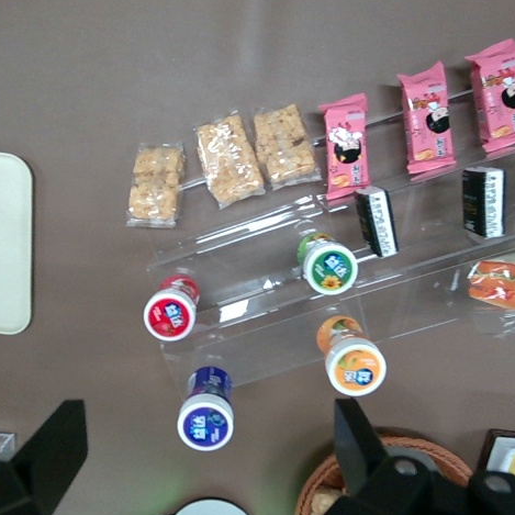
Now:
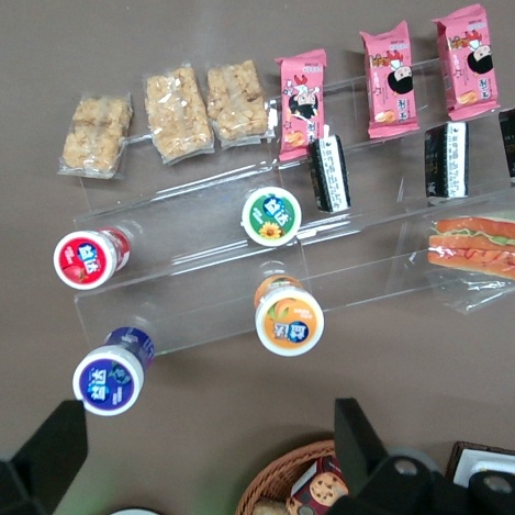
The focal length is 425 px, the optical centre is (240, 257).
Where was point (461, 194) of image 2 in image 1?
[499, 234]
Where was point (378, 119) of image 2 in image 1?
[417, 157]
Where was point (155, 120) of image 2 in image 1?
[208, 167]
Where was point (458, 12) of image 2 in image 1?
[491, 48]
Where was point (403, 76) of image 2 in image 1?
[440, 116]
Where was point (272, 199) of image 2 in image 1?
[332, 255]
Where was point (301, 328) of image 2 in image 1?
[367, 374]
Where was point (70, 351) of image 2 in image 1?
[144, 372]
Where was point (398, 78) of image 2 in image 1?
[435, 118]
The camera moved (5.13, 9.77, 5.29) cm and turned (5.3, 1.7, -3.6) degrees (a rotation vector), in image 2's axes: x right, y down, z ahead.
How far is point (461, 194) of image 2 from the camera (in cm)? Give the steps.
Match in image 1: (499, 234)
Lens distortion: small
With the camera's turn undone = (499, 234) rotated by (-5.3, -1.7, 3.6) degrees = (482, 289)
Parallax in y = 289 − 194 = 95 px
Pixels from centre = 289 − 257 = 32 px
Depth = (focal length × move down − pixels from centre × move ahead) / parallax = (425 × 9.77 − 32 × 5.29) / 95 = (4152.25 − 169.28) / 95 = 3982.97 / 95 = 41.9 cm
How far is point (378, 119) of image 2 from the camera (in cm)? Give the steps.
Match in image 1: (417, 157)
Lens distortion: small
With the camera's turn undone = (417, 157) rotated by (-5.3, -1.7, 3.6) degrees = (404, 209)
Parallax in y = 209 − 119 = 90 px
Pixels from centre = 209 − 257 = -48 px
Depth = (focal length × move down − pixels from centre × move ahead) / parallax = (425 × 9.77 − (-48) × 5.29) / 90 = (4152.25 − (-253.92)) / 90 = 4406.17 / 90 = 49.0 cm
